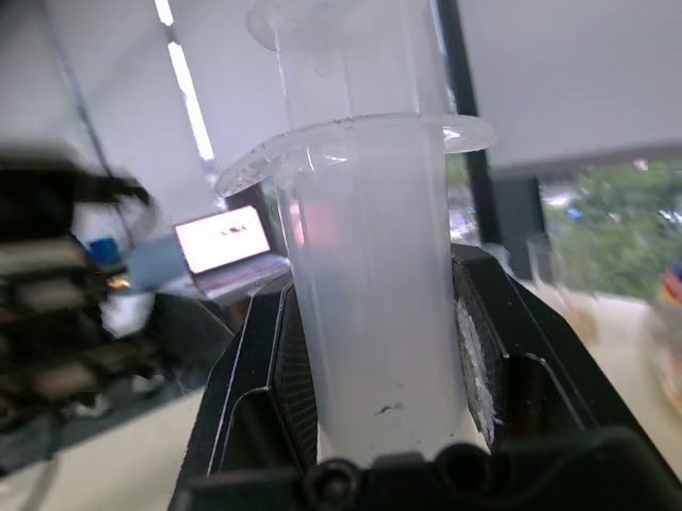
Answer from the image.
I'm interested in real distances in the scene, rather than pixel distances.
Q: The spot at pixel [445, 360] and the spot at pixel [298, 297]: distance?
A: 31 millimetres
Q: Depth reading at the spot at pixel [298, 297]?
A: 84 millimetres
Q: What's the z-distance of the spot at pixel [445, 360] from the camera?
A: 82 millimetres
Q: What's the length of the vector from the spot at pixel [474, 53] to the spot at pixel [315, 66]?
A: 861 millimetres
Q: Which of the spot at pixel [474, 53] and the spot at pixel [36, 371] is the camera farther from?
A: The spot at pixel [474, 53]
